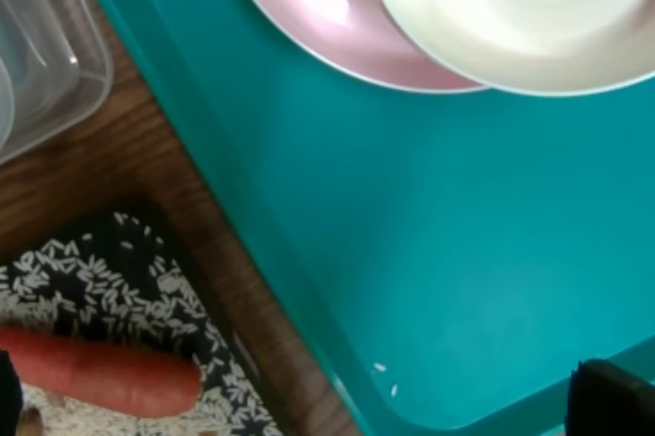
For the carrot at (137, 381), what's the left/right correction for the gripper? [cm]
Relative to the jaws, the side-to-side position of the carrot at (137, 381) is 6.7 cm left.
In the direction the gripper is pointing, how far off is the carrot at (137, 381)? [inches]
Along the gripper's pointing direction, the carrot at (137, 381) lies ahead of the fingertips by 4.4 in.
